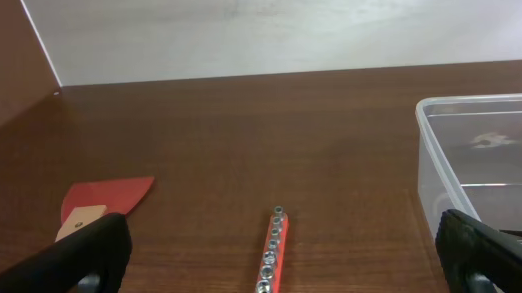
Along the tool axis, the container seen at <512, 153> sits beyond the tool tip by 19.6 centimeters.
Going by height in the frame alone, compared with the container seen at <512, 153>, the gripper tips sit lower.
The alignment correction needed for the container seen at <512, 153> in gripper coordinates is 22.2 centimeters to the right and 10.1 centimeters down.
